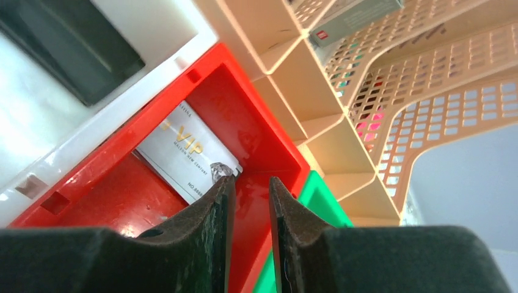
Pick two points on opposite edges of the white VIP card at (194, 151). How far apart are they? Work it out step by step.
Physical span ≈ 5.6 cm
Opposite edges: (164, 179), (214, 134)
Apparent span = √((214 − 164)² + (179 − 134)²) = 67 px
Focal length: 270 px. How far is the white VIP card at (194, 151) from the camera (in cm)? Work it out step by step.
Depth = focal length × physical span ÷ apparent span = 270 × 5.6 ÷ 67 = 22.6 cm
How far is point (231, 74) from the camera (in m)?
0.170
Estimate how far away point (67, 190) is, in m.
0.104
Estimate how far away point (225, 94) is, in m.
0.187
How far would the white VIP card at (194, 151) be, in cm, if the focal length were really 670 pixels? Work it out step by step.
Depth = focal length × physical span ÷ apparent span = 670 × 5.6 ÷ 67 = 56.0 cm
